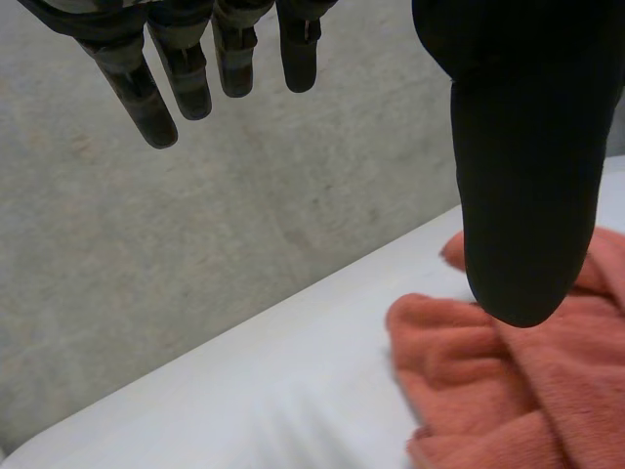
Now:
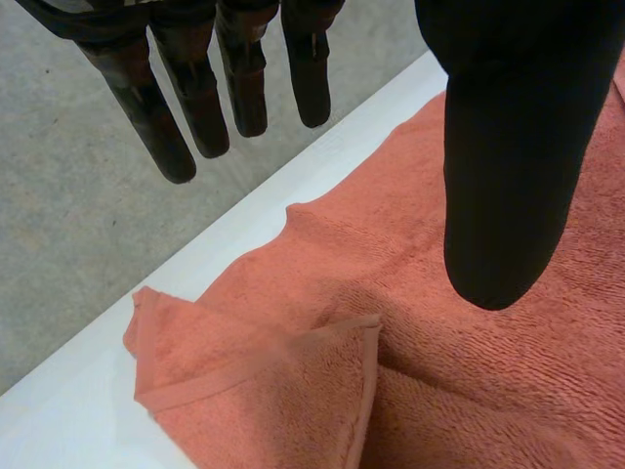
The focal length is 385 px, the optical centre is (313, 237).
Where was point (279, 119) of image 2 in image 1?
[342, 229]
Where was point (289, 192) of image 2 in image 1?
[335, 301]
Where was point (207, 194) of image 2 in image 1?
[266, 284]
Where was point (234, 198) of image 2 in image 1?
[289, 291]
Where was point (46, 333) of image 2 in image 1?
[106, 377]
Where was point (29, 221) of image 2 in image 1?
[122, 281]
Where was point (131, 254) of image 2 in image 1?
[191, 323]
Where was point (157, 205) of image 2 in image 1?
[223, 286]
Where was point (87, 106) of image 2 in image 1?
[189, 199]
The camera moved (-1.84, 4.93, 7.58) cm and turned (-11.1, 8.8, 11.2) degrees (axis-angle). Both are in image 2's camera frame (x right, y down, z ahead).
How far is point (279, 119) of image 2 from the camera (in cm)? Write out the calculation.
In image 1: (342, 229)
Lens distortion: small
With the camera's turn undone = (342, 229) rotated by (11.1, -8.8, -11.2) degrees = (273, 154)
Shift in y = 154 - 119 = 35 px
Pixels from centre = 154 - 237 = -83 px
Depth = (focal length * move down - pixels from centre * move ahead) / shift = (385 * 4.93 - (-83) * 7.58) / 35 = (1898.05 - (-629.14)) / 35 = 2527.19 / 35 = 72.2 cm
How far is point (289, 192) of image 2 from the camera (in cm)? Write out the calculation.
In image 1: (335, 301)
Lens distortion: small
With the camera's turn undone = (335, 301) rotated by (11.1, -8.8, -11.2) degrees = (281, 227)
Shift in y = 227 - 192 = 35 px
Pixels from centre = 227 - 237 = -10 px
Depth = (focal length * move down - pixels from centre * move ahead) / shift = (385 * 4.93 - (-10) * 7.58) / 35 = (1898.05 - (-75.8)) / 35 = 1973.85 / 35 = 56.4 cm
